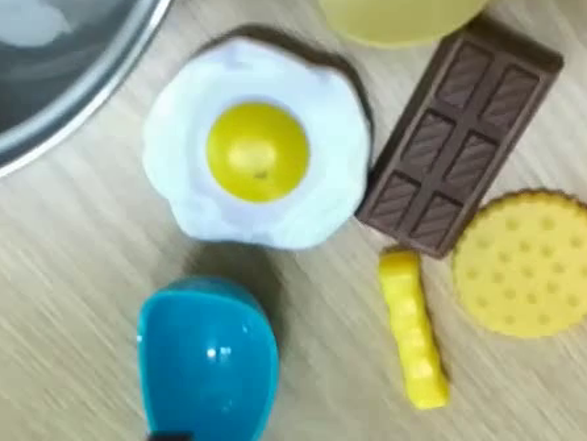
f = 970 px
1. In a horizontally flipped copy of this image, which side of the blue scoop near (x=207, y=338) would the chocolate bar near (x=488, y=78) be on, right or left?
Left
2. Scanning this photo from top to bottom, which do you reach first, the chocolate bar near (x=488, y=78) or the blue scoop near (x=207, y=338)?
The chocolate bar
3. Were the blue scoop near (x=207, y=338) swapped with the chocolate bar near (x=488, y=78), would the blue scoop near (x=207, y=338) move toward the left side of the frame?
No
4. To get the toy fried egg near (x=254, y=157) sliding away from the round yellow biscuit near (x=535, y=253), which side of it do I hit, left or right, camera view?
Right
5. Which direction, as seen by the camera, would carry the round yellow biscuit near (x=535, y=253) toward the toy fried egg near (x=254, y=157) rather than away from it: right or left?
Left
